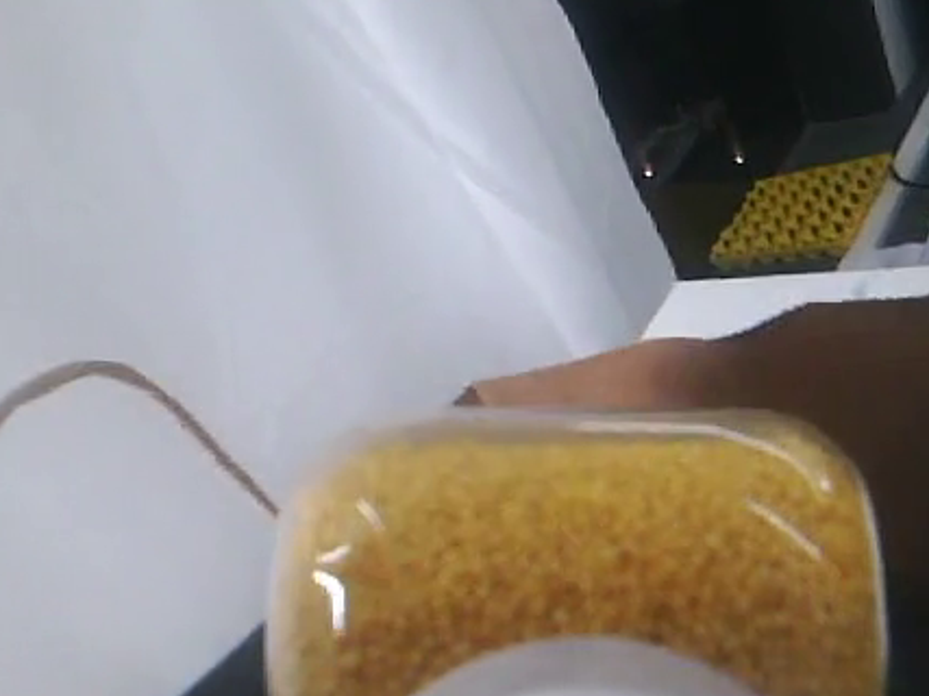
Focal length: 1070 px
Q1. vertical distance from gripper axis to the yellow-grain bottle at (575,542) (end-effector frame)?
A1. Up: 28mm

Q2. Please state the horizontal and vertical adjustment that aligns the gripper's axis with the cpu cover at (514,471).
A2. I can't see the cpu cover here.

